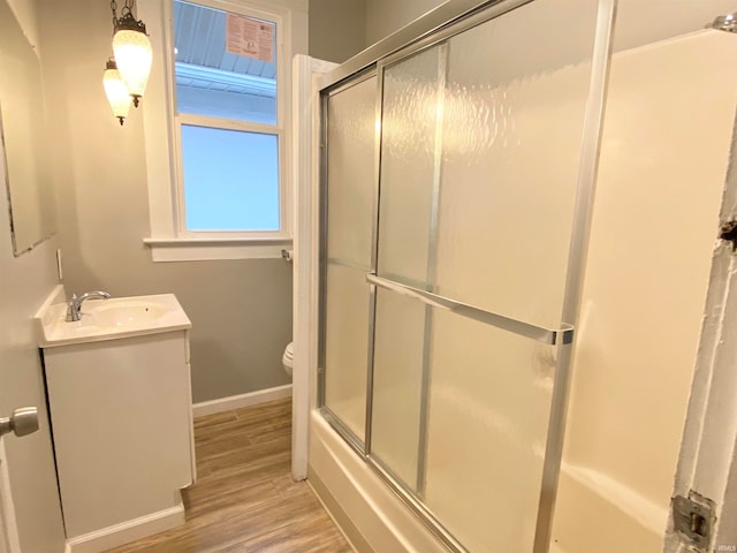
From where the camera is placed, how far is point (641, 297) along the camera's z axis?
0.98m

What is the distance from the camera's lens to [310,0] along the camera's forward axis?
2.40 meters

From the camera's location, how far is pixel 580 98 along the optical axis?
1.02 meters

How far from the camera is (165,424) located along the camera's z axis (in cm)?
162

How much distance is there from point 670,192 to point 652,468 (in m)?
0.65

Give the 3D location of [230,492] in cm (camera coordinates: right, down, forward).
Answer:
(-64, 101, 189)

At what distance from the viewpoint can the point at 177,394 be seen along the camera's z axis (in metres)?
1.62

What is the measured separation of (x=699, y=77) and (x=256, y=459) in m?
2.29

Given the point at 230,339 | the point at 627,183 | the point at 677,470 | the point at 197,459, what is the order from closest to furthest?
the point at 677,470 < the point at 627,183 < the point at 197,459 < the point at 230,339

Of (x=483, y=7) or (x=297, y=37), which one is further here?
(x=297, y=37)

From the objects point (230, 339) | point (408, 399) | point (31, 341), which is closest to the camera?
point (31, 341)

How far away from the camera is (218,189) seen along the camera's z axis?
7.95 feet

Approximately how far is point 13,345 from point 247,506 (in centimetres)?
121

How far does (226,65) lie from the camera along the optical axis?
2355 millimetres

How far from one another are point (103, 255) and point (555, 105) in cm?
216

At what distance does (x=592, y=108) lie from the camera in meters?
0.87

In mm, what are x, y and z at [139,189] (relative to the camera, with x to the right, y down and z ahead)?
(-1207, -459, 2131)

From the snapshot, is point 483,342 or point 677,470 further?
point 483,342

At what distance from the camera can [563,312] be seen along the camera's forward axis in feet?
3.11

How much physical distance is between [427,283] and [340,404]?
2.73ft

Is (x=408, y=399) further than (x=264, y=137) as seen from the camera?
No

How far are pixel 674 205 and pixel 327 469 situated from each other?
163cm

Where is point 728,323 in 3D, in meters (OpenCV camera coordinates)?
(0.34, 0.04, 0.38)
